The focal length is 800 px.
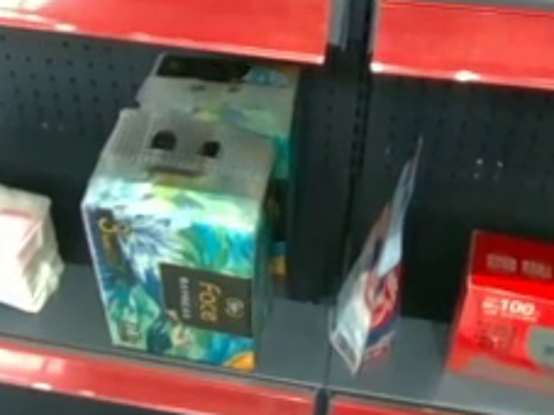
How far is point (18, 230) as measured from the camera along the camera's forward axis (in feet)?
2.269

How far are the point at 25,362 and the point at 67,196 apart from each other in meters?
0.214

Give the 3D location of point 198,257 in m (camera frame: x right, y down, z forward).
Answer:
(-0.060, 0.038, 0.610)

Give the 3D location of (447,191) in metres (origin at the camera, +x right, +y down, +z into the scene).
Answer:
(0.177, -0.017, 0.842)

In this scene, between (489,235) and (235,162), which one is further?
(489,235)

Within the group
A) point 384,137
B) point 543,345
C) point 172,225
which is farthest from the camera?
point 384,137

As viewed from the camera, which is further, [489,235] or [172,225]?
[489,235]

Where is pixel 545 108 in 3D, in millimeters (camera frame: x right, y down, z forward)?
(252, -93, 761)

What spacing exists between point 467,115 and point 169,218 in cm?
33.8

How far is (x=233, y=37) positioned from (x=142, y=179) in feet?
0.653

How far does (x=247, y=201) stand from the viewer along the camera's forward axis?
59.5 cm

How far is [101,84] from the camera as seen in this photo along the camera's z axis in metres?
0.821

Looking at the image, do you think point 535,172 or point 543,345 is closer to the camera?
point 543,345

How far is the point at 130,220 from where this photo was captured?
1.949ft

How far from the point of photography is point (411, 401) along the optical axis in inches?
27.55

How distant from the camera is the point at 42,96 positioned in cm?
84.8

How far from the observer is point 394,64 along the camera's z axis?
430 millimetres

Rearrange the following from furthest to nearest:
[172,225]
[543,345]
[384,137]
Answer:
1. [384,137]
2. [543,345]
3. [172,225]

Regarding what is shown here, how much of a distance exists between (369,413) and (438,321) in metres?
0.119

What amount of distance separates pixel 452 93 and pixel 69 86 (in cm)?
39.2

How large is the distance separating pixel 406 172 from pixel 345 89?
12.5 centimetres

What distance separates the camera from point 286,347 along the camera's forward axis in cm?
73.2

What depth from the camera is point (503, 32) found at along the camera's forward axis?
0.418 meters
